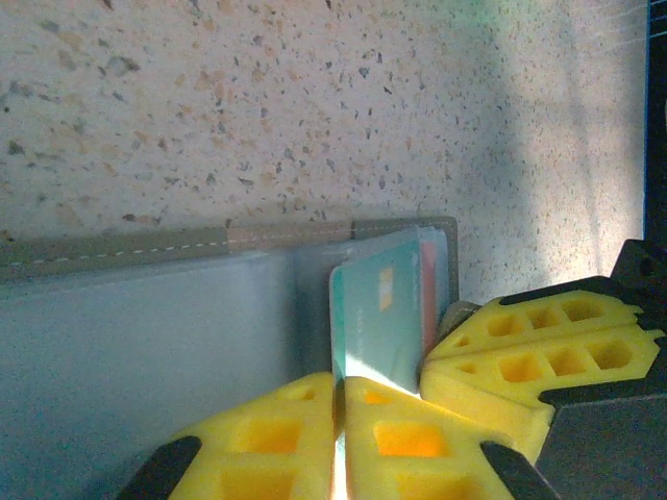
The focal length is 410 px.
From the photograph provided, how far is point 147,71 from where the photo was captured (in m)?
0.080

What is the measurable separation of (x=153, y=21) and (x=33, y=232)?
4.7cm

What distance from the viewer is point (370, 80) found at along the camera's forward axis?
0.413 feet

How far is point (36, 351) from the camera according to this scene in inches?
2.71

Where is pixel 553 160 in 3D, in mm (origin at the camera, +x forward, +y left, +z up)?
(248, -136, 54)

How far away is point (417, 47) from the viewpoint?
5.63 inches

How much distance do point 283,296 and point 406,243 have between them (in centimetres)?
4.3

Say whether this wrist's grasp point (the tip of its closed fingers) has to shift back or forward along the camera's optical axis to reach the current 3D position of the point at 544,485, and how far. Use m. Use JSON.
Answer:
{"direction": "back", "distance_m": 0.040}

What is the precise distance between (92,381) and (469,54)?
0.575ft

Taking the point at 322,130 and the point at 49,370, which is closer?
the point at 49,370

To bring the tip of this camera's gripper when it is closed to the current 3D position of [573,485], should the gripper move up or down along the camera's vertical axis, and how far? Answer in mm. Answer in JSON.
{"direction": "down", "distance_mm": 31}

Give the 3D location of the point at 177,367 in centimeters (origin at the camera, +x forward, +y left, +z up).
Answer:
(8.6, 3.3, -2.5)

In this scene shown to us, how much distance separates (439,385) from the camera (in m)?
0.125

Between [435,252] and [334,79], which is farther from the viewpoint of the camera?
[435,252]

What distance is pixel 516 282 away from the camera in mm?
214

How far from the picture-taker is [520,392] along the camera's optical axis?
108 millimetres

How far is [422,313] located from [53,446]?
0.101 m

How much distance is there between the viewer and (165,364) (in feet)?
0.276

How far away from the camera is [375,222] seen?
0.429 feet

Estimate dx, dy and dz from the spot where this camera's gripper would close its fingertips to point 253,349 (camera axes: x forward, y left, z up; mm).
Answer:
(6, 21, 10)

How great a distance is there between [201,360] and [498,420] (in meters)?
0.081

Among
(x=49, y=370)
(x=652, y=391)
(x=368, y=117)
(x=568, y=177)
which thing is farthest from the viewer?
(x=568, y=177)

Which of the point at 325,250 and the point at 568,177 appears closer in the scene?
the point at 325,250

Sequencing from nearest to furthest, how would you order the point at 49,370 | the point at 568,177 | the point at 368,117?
the point at 49,370, the point at 368,117, the point at 568,177

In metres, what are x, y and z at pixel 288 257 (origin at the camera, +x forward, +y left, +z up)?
(0.106, 0.012, -0.002)

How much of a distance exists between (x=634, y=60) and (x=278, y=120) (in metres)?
0.461

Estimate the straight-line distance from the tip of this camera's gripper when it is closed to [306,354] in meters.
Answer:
0.020
